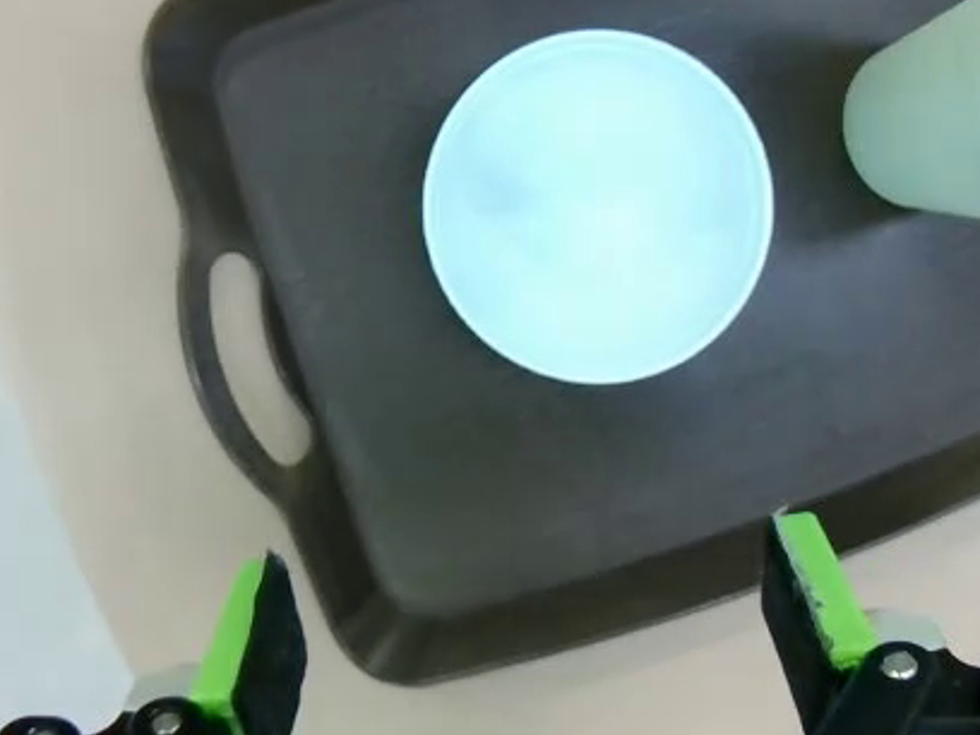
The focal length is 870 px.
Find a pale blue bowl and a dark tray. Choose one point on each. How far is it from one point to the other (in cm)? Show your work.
Pale blue bowl: pixel (601, 190), depth ≈ 31.3 cm
Dark tray: pixel (488, 515), depth ≈ 34.2 cm
Gap in the image plane ≈ 13.5 cm
Depth gap = 34.2 - 31.3 = 2.9 cm
Total distance = √(gap in the image plane² + depth gap²) = √(13.5² + 2.9²) = 13.8 cm
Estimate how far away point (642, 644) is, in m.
0.35
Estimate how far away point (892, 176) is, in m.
0.31
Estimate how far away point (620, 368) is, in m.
0.30
